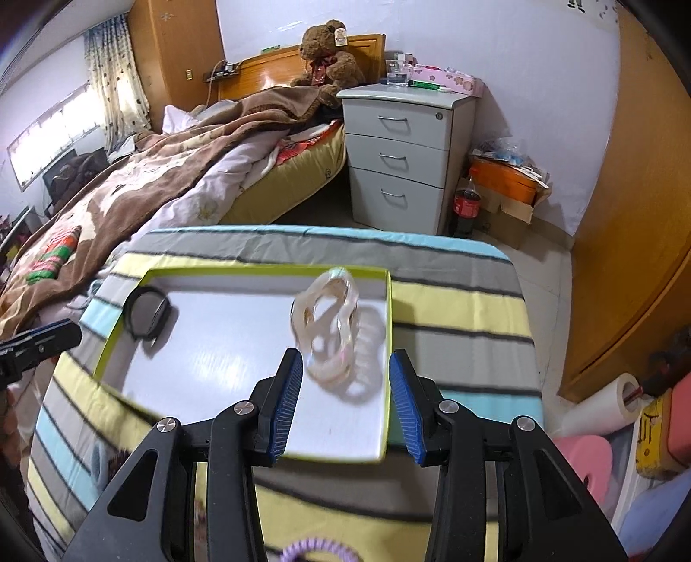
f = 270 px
- pixel (540, 406) depth from viewpoint: 15.8 cm
- the wristband at (146, 313) distance to camera: 24.0 cm
- bed (x, y): (151, 172)
- measured depth of pixel (499, 228): 96.3 cm
